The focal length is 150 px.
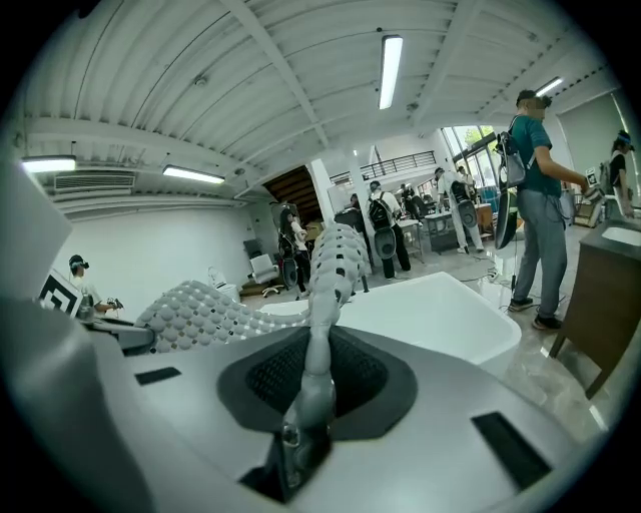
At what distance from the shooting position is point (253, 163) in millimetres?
2821

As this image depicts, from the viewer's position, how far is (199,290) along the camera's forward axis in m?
0.292

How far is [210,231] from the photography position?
3288 millimetres

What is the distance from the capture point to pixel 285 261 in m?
2.507

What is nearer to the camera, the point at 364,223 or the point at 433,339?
the point at 433,339

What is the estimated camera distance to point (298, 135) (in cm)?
235.1

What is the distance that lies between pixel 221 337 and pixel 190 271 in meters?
3.547

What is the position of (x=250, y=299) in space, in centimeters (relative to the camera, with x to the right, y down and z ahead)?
(-166.1, 104.5, 329.8)

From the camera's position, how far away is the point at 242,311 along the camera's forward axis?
12.74 inches

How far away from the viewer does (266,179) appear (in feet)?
10.943

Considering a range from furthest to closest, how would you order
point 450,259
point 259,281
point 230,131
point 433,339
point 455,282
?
point 259,281
point 450,259
point 230,131
point 455,282
point 433,339

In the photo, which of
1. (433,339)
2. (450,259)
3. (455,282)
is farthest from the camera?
(450,259)

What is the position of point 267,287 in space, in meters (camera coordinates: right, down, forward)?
(-1.293, 0.781, 3.493)

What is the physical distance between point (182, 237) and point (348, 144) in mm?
4007

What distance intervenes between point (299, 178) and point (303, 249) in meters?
2.360

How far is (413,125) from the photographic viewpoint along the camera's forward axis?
229.5 cm

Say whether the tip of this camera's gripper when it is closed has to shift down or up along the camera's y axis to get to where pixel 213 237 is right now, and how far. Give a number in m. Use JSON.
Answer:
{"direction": "up", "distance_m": 0.477}

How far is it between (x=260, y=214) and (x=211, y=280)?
2.779m

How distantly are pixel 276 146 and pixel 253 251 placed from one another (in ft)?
9.971

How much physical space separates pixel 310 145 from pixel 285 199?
6.038 feet

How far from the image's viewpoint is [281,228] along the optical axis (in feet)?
7.788

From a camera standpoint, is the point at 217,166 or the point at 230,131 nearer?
the point at 230,131

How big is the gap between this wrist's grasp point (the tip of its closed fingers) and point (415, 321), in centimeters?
71.4

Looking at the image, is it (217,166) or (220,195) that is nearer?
(217,166)

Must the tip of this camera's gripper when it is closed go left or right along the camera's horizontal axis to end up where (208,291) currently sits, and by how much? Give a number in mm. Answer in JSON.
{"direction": "left", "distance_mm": 260}

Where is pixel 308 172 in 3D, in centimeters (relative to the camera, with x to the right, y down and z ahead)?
(-32.8, -214.0, 366.7)

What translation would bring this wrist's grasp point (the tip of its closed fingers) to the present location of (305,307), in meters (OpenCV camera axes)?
(-0.109, 0.338, 0.985)
